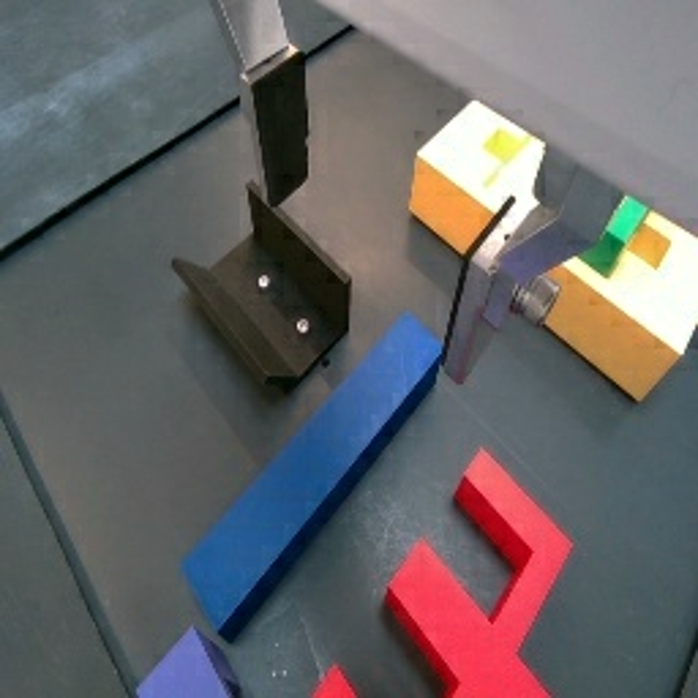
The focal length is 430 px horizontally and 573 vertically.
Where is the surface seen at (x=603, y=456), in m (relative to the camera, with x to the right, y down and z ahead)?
(0.194, 0.060, 0.312)

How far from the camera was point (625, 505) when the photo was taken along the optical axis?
0.296 metres

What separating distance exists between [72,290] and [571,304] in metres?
0.422

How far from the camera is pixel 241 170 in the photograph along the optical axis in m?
0.448

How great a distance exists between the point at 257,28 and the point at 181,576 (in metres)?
0.245

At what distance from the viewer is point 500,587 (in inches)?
10.75

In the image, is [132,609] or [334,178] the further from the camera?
[334,178]

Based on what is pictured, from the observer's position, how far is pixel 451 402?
33.0 centimetres

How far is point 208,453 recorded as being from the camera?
31.1cm

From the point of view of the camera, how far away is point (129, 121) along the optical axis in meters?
0.437

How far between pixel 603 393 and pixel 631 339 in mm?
43

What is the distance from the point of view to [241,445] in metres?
0.314

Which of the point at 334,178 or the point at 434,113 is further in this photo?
the point at 434,113

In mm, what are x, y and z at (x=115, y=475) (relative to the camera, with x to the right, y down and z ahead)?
(-162, 69, 304)

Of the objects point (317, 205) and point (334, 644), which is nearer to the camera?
point (334, 644)

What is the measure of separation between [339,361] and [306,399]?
0.037m

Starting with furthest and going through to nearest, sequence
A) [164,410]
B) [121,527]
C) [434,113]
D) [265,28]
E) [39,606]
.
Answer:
[434,113] > [164,410] > [121,527] > [39,606] > [265,28]

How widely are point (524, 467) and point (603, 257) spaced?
0.129 metres

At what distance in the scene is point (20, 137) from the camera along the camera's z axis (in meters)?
0.390

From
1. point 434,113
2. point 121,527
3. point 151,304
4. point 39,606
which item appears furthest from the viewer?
point 434,113

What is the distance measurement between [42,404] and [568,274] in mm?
410

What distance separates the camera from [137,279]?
1.255ft

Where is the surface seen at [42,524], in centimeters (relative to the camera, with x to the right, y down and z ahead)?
(-19.7, 8.7, 27.7)
